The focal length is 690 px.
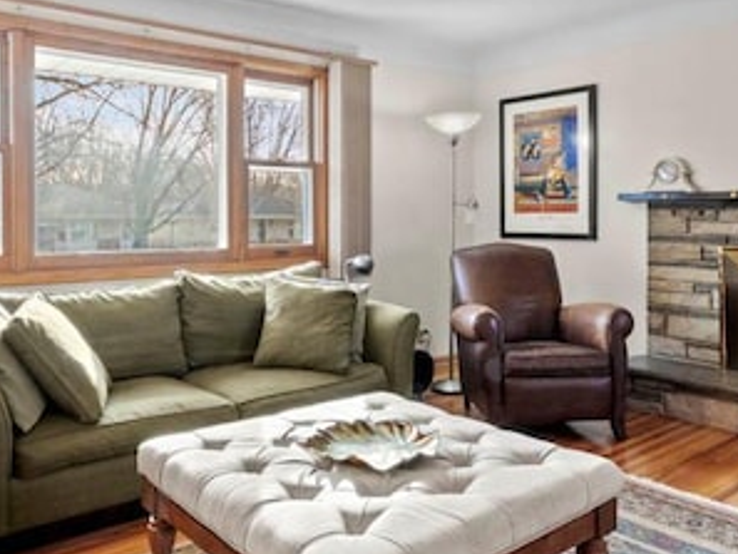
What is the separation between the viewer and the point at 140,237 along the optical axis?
3.85 metres

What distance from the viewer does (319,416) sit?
235cm

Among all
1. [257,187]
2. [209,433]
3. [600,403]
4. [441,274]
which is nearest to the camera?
[209,433]

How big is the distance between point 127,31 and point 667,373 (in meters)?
3.53

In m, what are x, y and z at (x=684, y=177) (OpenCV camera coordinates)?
(1.87, -0.61, 4.19)

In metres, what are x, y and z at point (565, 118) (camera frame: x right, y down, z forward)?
(1.35, -1.11, 4.77)

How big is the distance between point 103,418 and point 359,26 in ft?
9.92

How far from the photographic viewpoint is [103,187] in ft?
12.1

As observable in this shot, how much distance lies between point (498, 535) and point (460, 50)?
4.19 m

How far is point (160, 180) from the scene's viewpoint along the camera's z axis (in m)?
3.91

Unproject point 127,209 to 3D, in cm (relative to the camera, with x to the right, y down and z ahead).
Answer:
(-135, -38, 379)

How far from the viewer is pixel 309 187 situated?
15.2 ft

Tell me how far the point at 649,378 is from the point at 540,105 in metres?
2.01

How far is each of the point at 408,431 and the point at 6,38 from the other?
277cm

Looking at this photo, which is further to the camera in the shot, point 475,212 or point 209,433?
point 475,212

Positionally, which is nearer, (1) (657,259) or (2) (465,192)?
(1) (657,259)

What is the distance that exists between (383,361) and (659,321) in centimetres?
196

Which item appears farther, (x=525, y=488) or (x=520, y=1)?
(x=520, y=1)

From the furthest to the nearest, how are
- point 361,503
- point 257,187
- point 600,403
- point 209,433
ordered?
point 257,187 → point 600,403 → point 209,433 → point 361,503

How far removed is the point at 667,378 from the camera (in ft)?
13.0

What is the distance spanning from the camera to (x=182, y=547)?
2470 mm

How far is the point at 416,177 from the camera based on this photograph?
5.08 metres

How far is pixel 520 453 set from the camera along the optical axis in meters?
2.07
